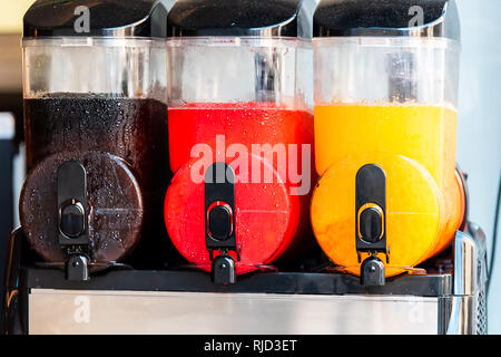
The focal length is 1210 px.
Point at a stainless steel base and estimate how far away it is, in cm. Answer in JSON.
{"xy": [226, 312], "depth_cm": 151.9}
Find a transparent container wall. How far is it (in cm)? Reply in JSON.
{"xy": [239, 70], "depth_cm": 155.4}
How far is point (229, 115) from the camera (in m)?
1.51
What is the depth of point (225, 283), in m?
1.51
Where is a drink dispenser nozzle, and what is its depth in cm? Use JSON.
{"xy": [371, 223], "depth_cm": 143.7}
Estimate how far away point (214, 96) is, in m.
1.56
